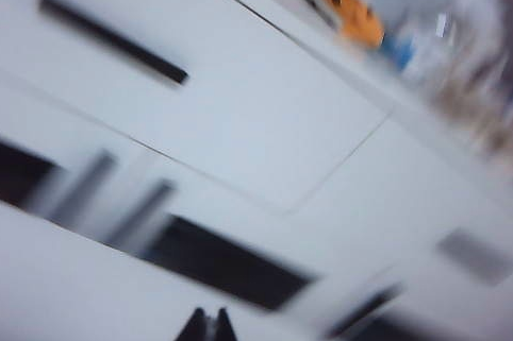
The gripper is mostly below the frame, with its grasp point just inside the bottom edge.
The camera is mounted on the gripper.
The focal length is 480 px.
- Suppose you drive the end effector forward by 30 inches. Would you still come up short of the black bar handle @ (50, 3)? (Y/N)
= N
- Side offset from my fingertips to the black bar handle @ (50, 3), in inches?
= left: 7.0
